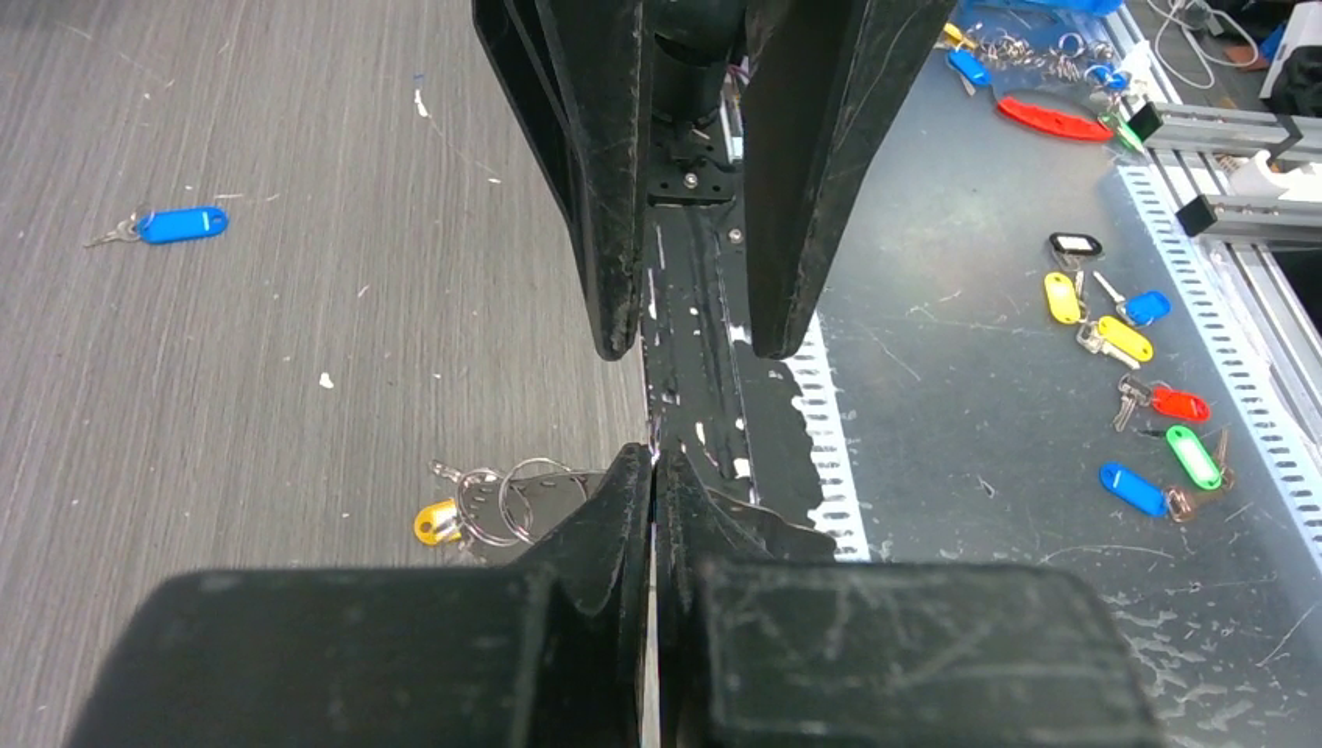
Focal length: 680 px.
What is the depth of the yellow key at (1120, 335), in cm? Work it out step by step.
True span ≈ 5.1 cm
Edge pixels: (1097, 320), (1152, 356)
Apparent span = √((1152 − 1097)² + (356 − 320)²) = 66 px
Distance from the camera = focal length × true span ÷ apparent span = 680 × 5.1 ÷ 66 = 52.5 cm
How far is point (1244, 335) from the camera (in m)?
0.557
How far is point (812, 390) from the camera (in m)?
0.453
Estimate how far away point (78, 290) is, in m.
0.391
